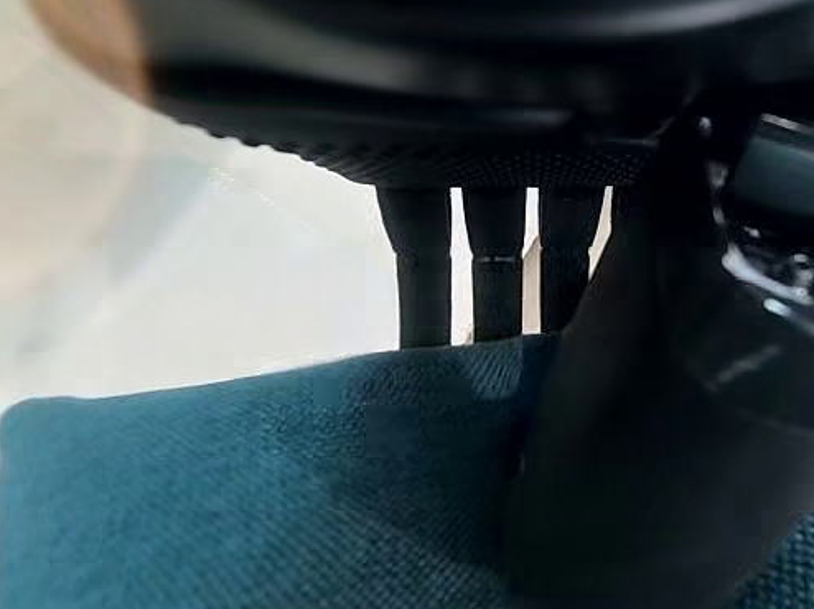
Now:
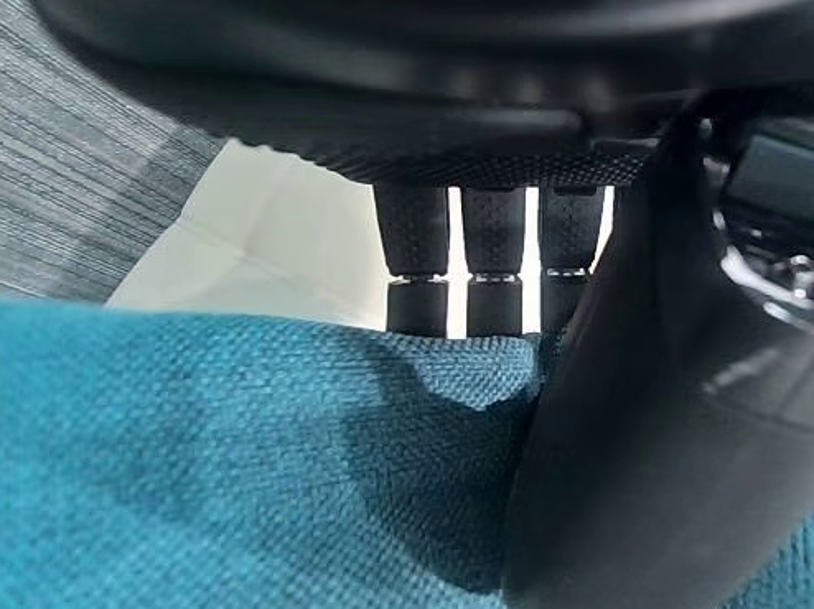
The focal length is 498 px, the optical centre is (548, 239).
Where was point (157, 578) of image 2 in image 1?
out of view
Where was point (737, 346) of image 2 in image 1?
on the gripper
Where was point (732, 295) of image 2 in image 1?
on the gripper
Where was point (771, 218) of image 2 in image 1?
on the gripper
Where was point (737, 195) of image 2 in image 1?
on the gripper
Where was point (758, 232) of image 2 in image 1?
on the gripper
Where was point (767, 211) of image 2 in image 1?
on the gripper
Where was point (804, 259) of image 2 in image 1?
on the gripper
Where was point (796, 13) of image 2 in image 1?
on the gripper
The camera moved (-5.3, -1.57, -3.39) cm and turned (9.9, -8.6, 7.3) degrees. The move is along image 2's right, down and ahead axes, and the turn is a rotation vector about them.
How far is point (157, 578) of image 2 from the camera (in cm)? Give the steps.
In image 1: out of view, so can't triangulate
Depth ~ 7.6 cm
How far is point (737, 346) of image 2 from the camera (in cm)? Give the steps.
In image 1: it moves with the camera, so can't triangulate
Depth ~ 5.8 cm
